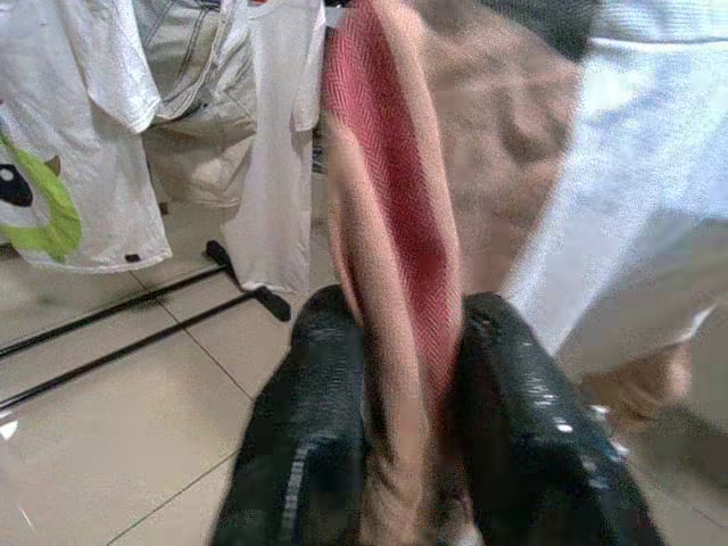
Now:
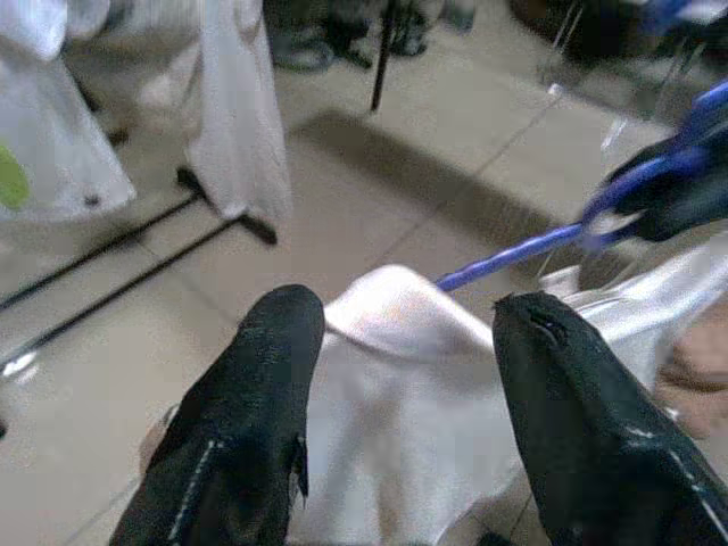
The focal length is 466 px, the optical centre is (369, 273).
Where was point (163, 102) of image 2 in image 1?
[212, 180]
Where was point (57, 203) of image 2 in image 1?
[98, 257]
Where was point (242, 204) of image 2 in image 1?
[262, 279]
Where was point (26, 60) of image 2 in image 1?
[115, 134]
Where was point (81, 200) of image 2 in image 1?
[122, 256]
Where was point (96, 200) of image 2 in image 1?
[135, 258]
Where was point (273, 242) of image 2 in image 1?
[285, 320]
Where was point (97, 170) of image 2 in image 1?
[145, 230]
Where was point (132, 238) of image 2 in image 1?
[155, 299]
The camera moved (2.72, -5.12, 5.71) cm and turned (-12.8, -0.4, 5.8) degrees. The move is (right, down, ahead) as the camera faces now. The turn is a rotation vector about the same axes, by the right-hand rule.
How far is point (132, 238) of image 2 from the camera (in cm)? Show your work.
Match in image 1: (155, 299)
Lens distortion: small
Corrected for the turn = (155, 299) rotated by (12.8, 0.4, -5.8) degrees = (156, 216)
Parallax in x = 156 - 132 = 24 px
Pixels from centre = 156 - 369 = -213 px
Depth = (focal length × move right - pixels from centre × move ahead) / parallax = (466 × 2.72 - (-213) × 5.71) / 24 = (1267.52 - (-1216.23)) / 24 = 2483.75 / 24 = 103.5 cm
